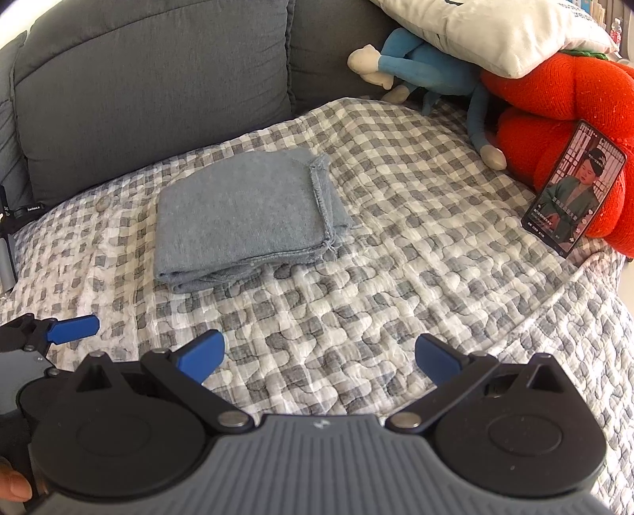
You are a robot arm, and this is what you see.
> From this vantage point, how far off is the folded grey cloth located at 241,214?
I'd say 259 mm.
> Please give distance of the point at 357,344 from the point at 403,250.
Around 108 mm.
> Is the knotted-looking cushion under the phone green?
No, the cushion the phone is resting against is red.
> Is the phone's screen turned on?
Yes, it shows a picture of a person.
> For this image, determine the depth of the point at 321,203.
The depth is 262 mm.
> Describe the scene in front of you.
You are looking down at a sofa draped with a checked, quilted cover, with dark grey cushions along the back. A folded grey cloth lies on the cover, and to the right are a blue plush toy, a white pillow and a chunky red cushion with a phone leaning on it. Black gripper parts with blue pads show along the bottom of the view.
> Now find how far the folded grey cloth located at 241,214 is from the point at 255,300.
roughly 79 mm
